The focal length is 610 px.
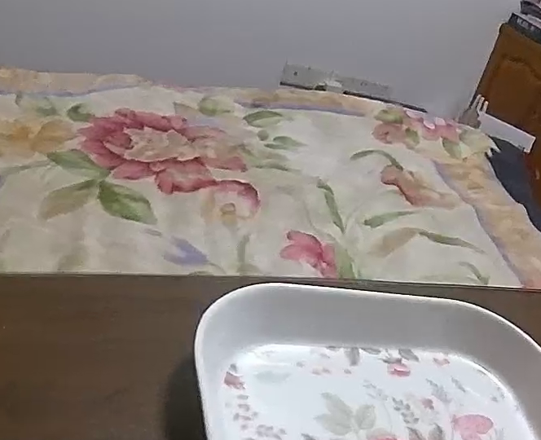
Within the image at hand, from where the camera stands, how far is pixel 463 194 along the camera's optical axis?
1.12 metres

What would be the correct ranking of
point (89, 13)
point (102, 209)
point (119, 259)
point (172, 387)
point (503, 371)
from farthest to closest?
point (89, 13) > point (102, 209) > point (119, 259) > point (503, 371) > point (172, 387)

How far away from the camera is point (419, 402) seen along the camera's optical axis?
21.1 centimetres

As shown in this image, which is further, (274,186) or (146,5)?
(146,5)

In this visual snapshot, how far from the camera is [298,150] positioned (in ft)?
3.52

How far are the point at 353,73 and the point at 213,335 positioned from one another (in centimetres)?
203.1

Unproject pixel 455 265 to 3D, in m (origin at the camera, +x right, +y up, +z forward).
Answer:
(0.278, -0.061, 0.885)

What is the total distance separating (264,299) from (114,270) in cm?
47.2

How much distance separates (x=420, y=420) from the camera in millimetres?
203

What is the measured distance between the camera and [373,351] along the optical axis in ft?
0.75

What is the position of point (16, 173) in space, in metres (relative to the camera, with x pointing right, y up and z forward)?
(-0.339, 0.074, 0.770)

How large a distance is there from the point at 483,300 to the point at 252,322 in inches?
5.56

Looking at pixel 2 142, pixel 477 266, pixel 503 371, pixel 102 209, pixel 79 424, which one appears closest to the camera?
pixel 79 424

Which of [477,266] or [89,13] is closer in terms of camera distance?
[477,266]

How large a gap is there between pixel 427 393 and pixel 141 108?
3.061ft

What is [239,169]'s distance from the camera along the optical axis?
940mm

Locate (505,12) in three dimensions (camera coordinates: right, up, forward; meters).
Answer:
(0.879, 0.819, 2.091)

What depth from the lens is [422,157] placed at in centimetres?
120.8

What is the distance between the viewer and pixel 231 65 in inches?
78.31

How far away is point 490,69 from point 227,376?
7.355ft

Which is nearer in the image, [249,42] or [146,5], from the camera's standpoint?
[146,5]

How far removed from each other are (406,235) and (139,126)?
1.531 ft

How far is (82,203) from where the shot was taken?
749mm
